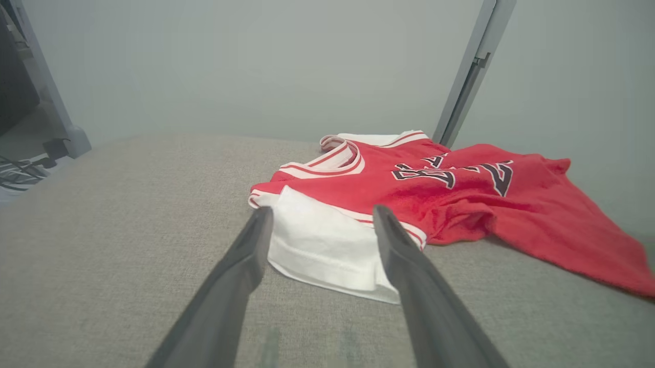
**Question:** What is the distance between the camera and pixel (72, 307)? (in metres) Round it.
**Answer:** Roughly 0.16 m

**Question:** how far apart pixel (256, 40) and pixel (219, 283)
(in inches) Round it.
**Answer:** Roughly 24 in

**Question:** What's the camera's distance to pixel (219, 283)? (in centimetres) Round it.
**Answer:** Roughly 7 cm

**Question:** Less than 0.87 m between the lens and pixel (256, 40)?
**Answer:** Yes

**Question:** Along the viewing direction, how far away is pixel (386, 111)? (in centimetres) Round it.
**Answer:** Roughly 64 cm

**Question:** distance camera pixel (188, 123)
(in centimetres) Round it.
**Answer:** Roughly 63 cm

